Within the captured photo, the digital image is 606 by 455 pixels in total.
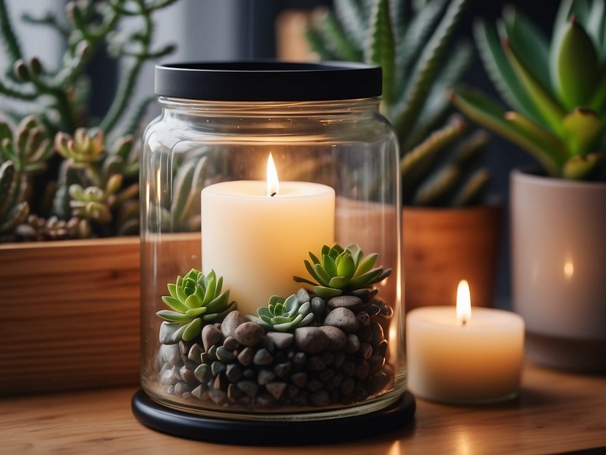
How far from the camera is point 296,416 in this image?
72 centimetres

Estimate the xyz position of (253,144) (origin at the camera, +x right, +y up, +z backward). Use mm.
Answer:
(-38, 64, -780)

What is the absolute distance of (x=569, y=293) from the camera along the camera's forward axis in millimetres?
913

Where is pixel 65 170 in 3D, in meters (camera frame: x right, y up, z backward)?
(-0.21, 0.05, -0.88)

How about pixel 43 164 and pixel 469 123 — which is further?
pixel 469 123

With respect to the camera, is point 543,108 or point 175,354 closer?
point 175,354

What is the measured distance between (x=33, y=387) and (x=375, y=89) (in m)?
0.37

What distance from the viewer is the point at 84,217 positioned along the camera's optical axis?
33.8 inches

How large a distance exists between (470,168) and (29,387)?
49 centimetres

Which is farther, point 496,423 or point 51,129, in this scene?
point 51,129

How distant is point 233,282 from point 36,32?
2.07 ft

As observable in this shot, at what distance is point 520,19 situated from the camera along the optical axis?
1.00m

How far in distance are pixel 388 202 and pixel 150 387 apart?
25 centimetres

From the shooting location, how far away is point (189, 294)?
726 mm

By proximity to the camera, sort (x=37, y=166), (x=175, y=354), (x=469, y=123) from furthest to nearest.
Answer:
1. (x=469, y=123)
2. (x=37, y=166)
3. (x=175, y=354)

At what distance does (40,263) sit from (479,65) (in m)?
0.69

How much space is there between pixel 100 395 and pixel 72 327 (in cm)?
6

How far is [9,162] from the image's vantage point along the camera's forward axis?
2.68 ft

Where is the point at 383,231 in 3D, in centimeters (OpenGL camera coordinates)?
(7, 0, -87)

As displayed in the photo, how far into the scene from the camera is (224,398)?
71 centimetres

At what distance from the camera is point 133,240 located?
2.82ft

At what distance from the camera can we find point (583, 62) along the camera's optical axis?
90 cm

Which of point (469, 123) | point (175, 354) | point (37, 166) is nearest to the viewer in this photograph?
point (175, 354)
